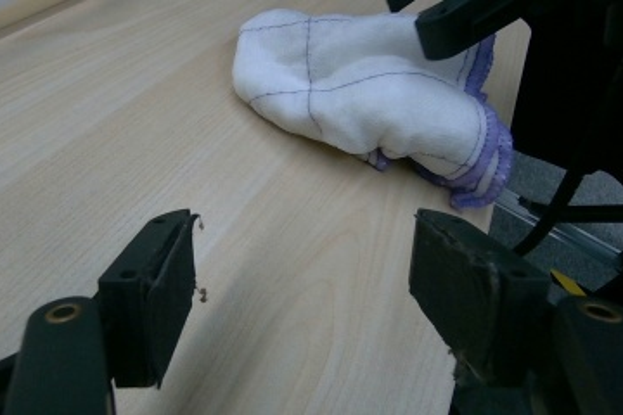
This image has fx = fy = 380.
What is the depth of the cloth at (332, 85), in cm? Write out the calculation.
Actual size ≈ 14.3 cm
Opposite edges: (234, 61), (507, 129)
Apparent size = sqrt((507 - 234)^2 + (129 - 61)^2) = 281 px
Distance = focal length * actual size / apparent size = 380 * 14.3 / 281 = 19.3 cm
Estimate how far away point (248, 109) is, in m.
0.21
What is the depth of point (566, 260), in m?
1.12
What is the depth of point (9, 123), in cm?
16.4
